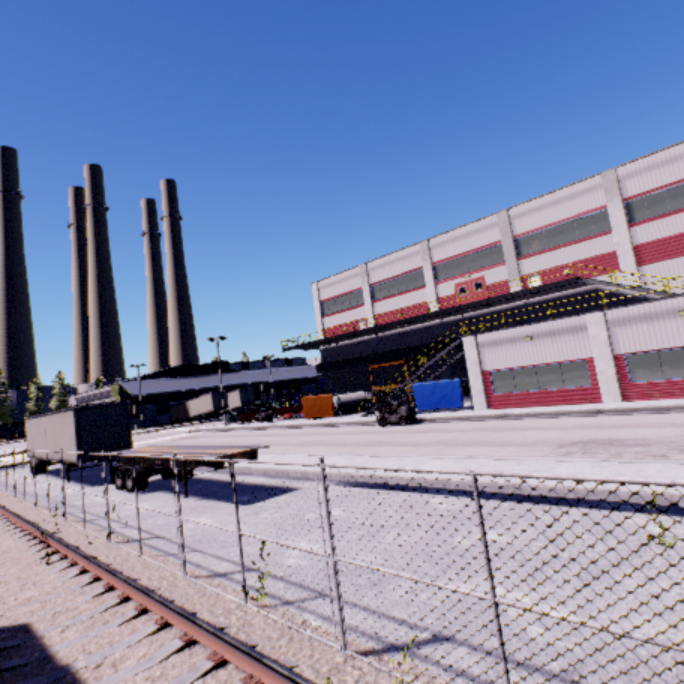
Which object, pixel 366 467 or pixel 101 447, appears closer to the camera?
pixel 366 467

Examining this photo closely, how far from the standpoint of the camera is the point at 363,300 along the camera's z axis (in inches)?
1990

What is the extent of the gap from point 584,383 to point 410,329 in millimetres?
20412

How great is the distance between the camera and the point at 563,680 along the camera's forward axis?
468 cm

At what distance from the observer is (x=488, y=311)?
40.0 m

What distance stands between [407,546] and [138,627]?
16.5 feet

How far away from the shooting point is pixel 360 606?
6724 millimetres

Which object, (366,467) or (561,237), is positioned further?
(561,237)

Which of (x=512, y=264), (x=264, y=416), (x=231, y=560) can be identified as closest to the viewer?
(x=231, y=560)

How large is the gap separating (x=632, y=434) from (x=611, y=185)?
22.3 m

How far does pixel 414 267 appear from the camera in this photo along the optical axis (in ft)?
149

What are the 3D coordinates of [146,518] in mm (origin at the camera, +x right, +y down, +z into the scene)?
(-5771, 5178, 14396)

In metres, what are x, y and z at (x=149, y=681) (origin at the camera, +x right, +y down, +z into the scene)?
(-2.11, 3.71, 5.42)

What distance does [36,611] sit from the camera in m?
7.87

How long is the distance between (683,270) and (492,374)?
530 inches

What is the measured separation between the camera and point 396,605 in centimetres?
668

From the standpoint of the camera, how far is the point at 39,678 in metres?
5.78

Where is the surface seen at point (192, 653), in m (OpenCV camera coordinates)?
(-1.79, 3.72, 5.93)

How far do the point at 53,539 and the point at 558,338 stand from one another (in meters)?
26.0

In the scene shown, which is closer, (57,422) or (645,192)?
(57,422)

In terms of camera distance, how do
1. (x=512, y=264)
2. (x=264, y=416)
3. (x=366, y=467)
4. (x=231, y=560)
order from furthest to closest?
(x=264, y=416)
(x=512, y=264)
(x=231, y=560)
(x=366, y=467)

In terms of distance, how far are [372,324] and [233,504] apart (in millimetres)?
35016

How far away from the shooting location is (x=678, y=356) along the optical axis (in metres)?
23.9
